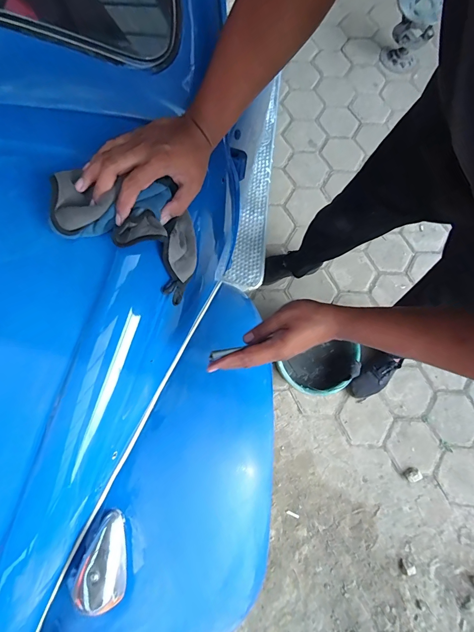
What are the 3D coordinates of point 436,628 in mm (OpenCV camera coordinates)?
(654, 1027, 1077)

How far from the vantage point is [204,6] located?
44.5 cm

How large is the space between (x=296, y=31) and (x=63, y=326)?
47.9 centimetres

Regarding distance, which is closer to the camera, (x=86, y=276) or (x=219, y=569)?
(x=86, y=276)

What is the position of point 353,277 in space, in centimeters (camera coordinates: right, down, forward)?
(49.8, -16.7, 140.3)

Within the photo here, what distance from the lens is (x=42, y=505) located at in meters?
0.461

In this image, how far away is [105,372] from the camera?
498 millimetres

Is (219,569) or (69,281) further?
(219,569)

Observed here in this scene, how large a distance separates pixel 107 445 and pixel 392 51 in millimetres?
2217

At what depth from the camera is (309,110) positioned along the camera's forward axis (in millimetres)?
1620

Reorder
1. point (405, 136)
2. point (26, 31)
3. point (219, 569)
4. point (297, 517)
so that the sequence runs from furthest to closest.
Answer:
1. point (297, 517)
2. point (405, 136)
3. point (219, 569)
4. point (26, 31)

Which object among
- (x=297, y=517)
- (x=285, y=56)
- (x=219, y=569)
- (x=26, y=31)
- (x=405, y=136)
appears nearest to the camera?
(x=285, y=56)

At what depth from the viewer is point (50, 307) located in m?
0.461

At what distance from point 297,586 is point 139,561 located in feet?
2.779

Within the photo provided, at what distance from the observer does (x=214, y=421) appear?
0.635 metres

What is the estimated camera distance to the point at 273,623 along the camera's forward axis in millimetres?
1076

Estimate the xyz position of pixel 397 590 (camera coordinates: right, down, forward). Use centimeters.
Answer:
(54.9, 93.6, 111.8)

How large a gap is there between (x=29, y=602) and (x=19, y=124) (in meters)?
0.693

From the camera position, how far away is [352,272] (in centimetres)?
140.6

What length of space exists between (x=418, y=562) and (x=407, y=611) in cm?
15.6

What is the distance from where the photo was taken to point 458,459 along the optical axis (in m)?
1.221

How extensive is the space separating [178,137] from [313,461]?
3.812 feet

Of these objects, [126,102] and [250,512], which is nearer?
[126,102]
